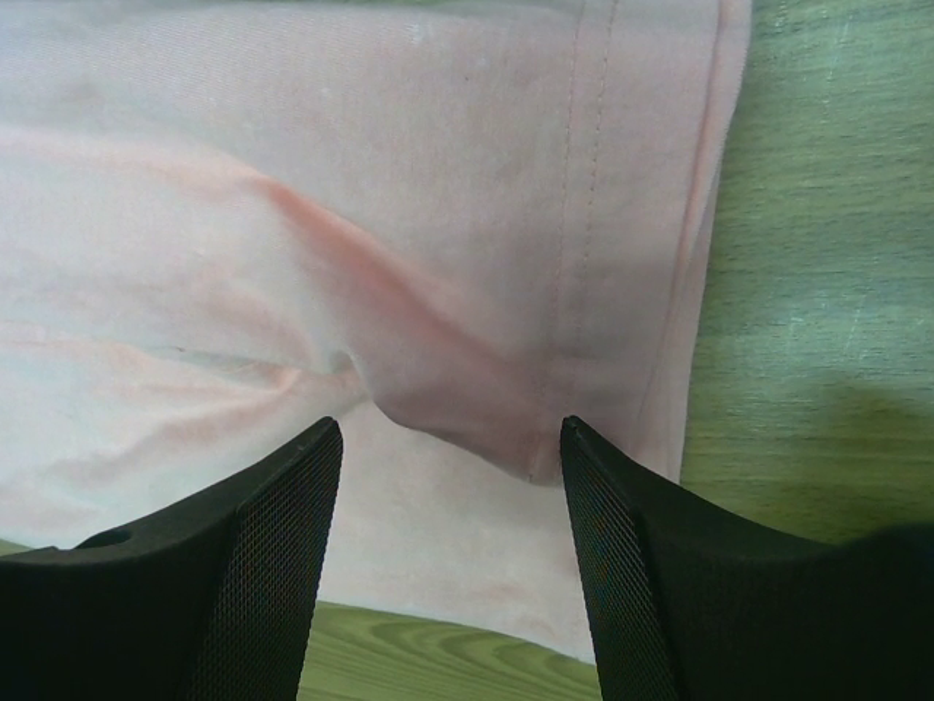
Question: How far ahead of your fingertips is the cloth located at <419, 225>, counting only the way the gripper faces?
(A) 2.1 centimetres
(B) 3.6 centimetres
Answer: (B) 3.6 centimetres

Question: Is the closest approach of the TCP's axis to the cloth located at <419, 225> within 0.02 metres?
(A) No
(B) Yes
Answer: (A) No

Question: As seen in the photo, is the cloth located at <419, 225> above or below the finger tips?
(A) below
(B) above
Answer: (B) above

